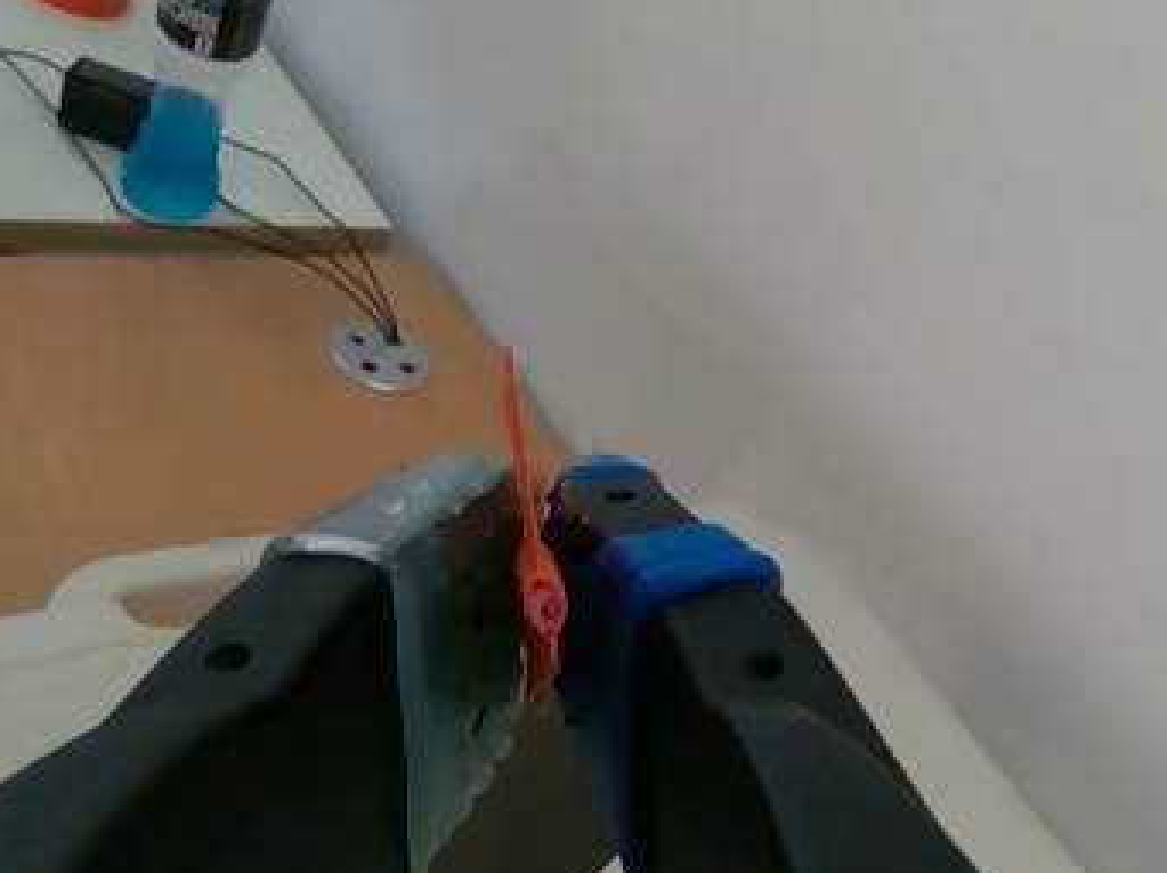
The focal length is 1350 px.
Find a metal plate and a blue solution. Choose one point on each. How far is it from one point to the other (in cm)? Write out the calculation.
Metal plate: pixel (385, 364), depth ≈ 98.0 cm
Blue solution: pixel (172, 166), depth ≈ 95.6 cm
Gap in the image plane ≈ 20.4 cm
Depth gap = 98.0 − 95.6 = 2.4 cm
Total distance = √(gap in the image plane² + depth gap²) = √(20.4² + 2.4²) = 20.5 cm
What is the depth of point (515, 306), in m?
1.018
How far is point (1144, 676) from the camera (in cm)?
68.5
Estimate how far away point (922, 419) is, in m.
0.764
